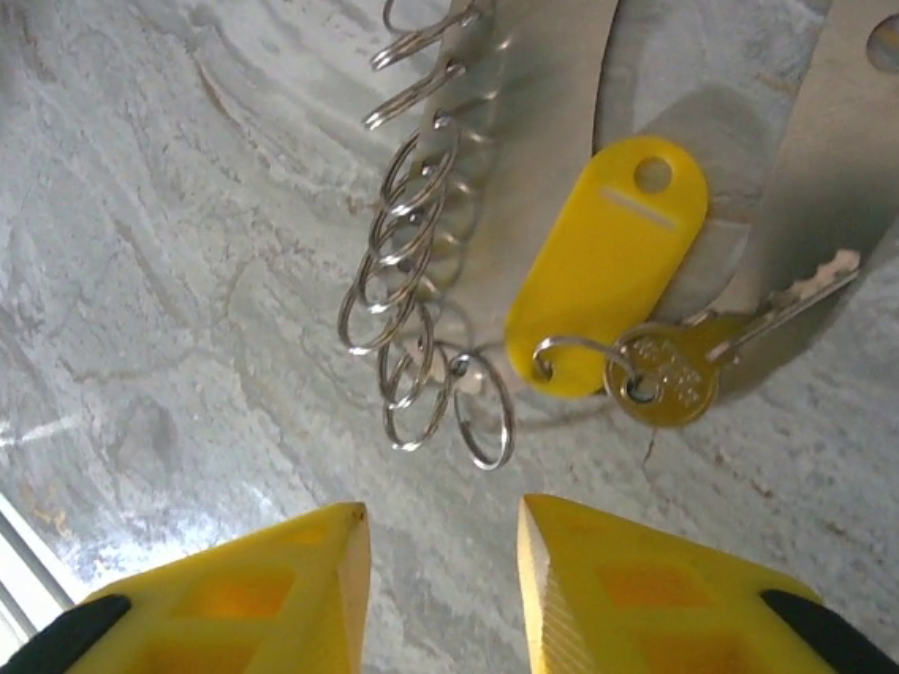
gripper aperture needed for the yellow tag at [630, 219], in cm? That'd be about 2.1 centimetres.
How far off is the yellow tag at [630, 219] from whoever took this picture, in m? 0.105 metres or so.
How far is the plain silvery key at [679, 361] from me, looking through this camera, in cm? That's 10.1 centimetres.
